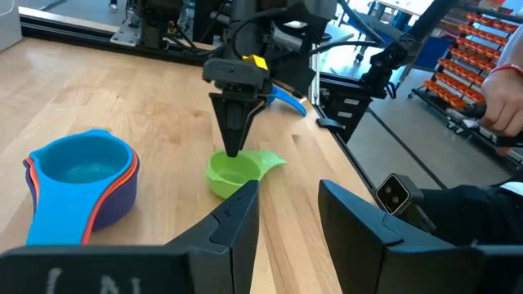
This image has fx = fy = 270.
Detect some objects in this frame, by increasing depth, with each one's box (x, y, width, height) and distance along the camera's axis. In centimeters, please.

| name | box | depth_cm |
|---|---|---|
| blue plastic handle | [26, 130, 107, 116] | 25.1 |
| blue bin | [414, 37, 40, 32] | 367.0 |

